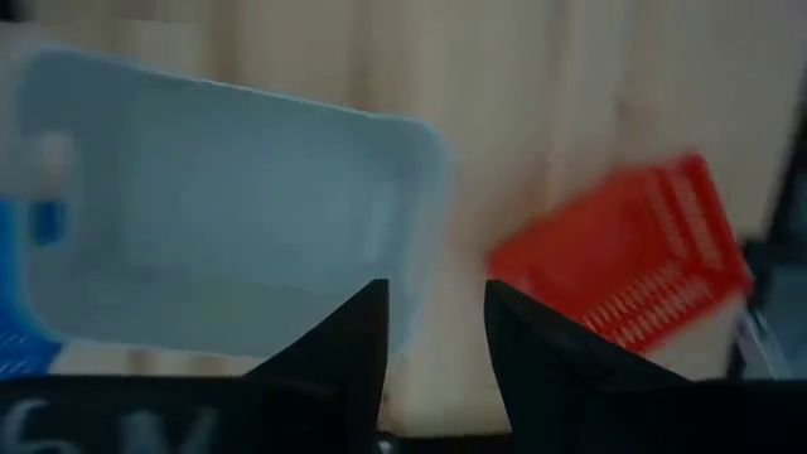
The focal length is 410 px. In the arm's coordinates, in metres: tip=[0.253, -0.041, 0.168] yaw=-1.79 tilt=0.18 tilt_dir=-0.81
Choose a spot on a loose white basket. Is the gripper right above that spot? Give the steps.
Loose white basket: pixel (227, 216)
Going straight down, the gripper lands at: (396, 210)
Gap right in the image ≈ -0.108 m
Gap up in the image ≈ -0.001 m
Image right, in the arm's axes = (cos(yaw), sin(yaw)) = (cos(-1.79), sin(-1.79)) = (-0.217, -0.976)
Image up, in the arm's axes = (-sin(yaw), cos(yaw)) = (0.976, -0.217)
Move = gap right · image right + gap up · image up = -0.108 · (-0.217, -0.976) + (-0.001) · (0.976, -0.217) = (0.022, 0.106) m
Goal = tip + move = (0.253, -0.041) + (0.022, 0.106) = (0.275, 0.065) m
Length of the move = √(0.022² + 0.106²) = 0.108 m
Lined up (within 0.02 m)? 0.108 ≥ 0.02, so no
